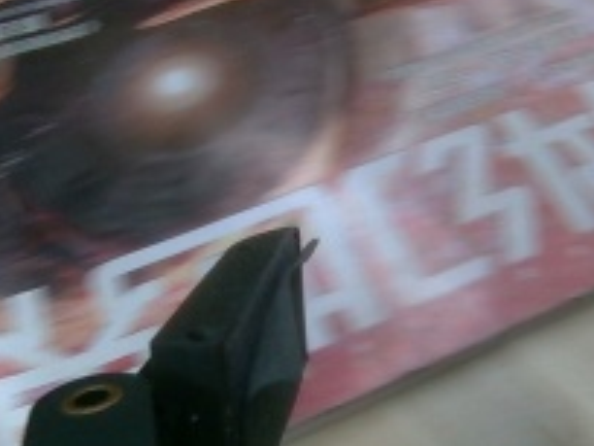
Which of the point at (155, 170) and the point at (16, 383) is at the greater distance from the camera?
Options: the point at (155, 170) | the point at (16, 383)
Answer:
the point at (155, 170)
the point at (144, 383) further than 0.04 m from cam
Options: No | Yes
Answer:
Yes
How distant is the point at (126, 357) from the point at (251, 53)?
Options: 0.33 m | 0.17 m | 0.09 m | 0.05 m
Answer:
0.09 m
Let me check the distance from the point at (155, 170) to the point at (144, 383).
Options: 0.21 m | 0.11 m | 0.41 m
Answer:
0.11 m
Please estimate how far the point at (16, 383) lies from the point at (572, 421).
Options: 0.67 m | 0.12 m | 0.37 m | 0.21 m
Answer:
0.12 m
